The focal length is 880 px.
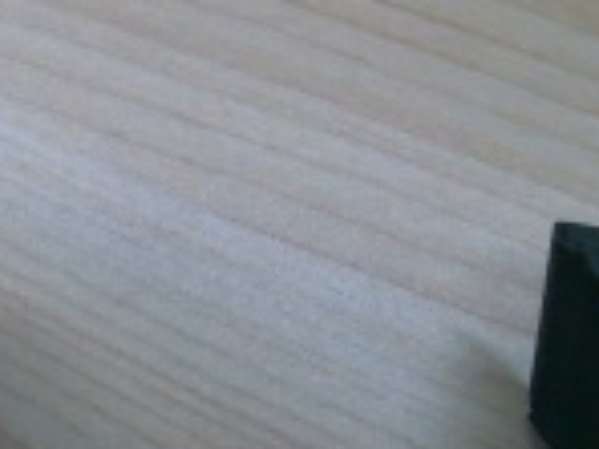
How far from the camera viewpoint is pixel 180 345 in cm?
10.7

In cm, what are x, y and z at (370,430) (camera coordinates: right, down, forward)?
(0.8, 2.4, 10.6)

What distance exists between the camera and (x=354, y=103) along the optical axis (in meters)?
0.128

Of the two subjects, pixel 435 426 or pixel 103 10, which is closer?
pixel 435 426

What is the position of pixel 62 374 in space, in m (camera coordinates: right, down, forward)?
(-0.029, 0.018, 0.103)

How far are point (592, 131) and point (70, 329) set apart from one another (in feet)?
0.255

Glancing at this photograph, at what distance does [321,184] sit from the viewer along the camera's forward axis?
0.121 meters

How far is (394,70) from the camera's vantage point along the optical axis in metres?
0.132

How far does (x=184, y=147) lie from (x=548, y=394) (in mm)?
55

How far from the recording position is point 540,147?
0.129 metres

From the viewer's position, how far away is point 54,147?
0.387 ft

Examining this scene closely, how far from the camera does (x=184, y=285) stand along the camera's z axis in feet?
0.364

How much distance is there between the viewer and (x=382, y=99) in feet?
0.425

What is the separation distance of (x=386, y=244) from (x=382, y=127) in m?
0.019

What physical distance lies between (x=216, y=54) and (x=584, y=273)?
0.065 meters

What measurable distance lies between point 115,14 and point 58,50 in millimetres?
11

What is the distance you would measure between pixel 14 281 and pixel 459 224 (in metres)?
0.059

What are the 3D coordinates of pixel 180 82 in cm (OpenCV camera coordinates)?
(-1.7, -2.0, 12.6)

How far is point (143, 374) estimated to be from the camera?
105mm
